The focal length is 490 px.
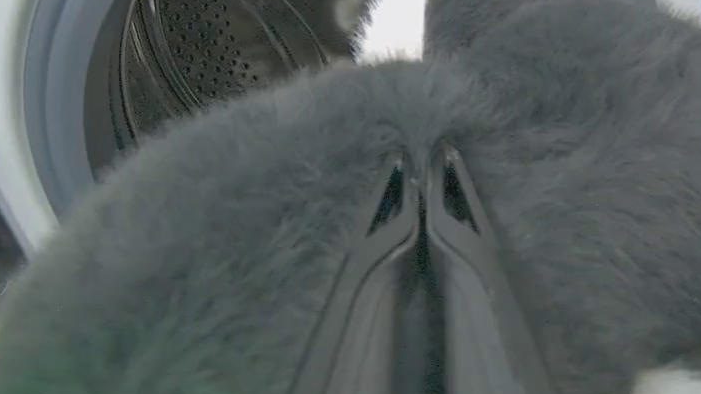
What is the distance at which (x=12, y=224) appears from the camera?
0.285m

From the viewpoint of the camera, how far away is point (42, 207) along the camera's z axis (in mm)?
283

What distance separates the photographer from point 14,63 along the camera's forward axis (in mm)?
243

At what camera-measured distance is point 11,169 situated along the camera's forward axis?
0.271 m

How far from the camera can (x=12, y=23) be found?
23.2 cm

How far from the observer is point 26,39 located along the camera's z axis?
236 millimetres

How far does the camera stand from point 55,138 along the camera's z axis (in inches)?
10.21

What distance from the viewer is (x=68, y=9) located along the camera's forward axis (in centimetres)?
22.6
